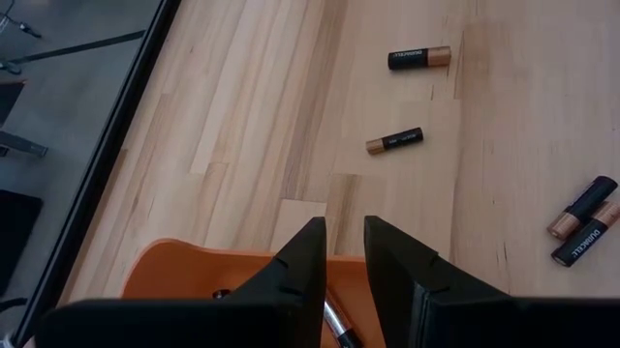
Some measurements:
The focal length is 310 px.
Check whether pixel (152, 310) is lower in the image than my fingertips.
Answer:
Yes.
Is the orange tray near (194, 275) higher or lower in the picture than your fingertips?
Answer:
The orange tray near (194, 275) is lower in the picture.
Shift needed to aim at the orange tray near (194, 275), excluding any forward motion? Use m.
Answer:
0.097 m left and 0.092 m down, then it's aligned.
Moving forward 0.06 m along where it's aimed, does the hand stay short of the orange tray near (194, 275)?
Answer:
yes
